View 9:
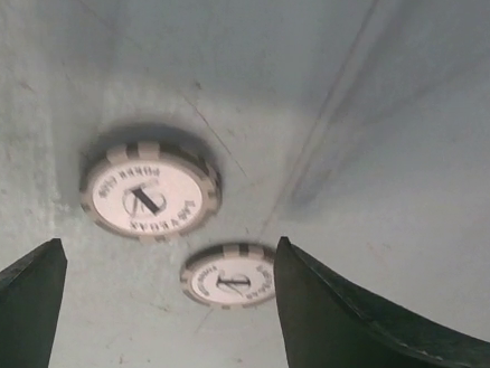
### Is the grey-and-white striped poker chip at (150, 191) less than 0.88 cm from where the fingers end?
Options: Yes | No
No

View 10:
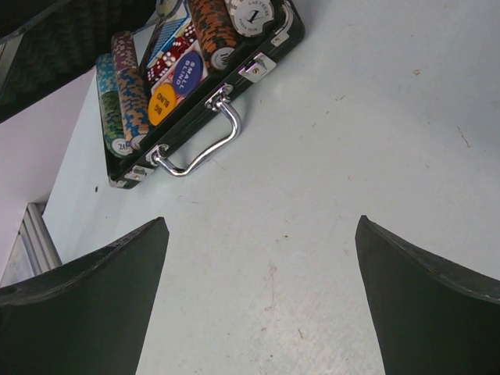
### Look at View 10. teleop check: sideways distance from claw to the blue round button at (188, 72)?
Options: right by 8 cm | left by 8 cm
left by 8 cm

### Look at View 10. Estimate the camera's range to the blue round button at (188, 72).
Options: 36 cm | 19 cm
36 cm

